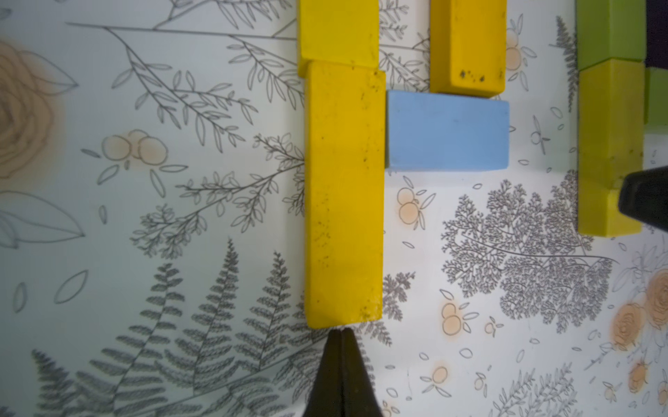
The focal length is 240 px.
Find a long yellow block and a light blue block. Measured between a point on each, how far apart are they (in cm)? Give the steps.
Long yellow block: pixel (344, 89), depth ≈ 8.5 cm
Light blue block: pixel (446, 132), depth ≈ 9.8 cm
Difference across the image ≈ 4.4 cm
Depth difference = 9.8 - 8.5 = 1.3 cm
Distance = sqrt(difference across the image^2 + depth difference^2) = sqrt(4.4^2 + 1.3^2) = 4.6 cm
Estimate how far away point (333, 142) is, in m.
0.085
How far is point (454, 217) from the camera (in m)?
0.117
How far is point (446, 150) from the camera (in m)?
0.098
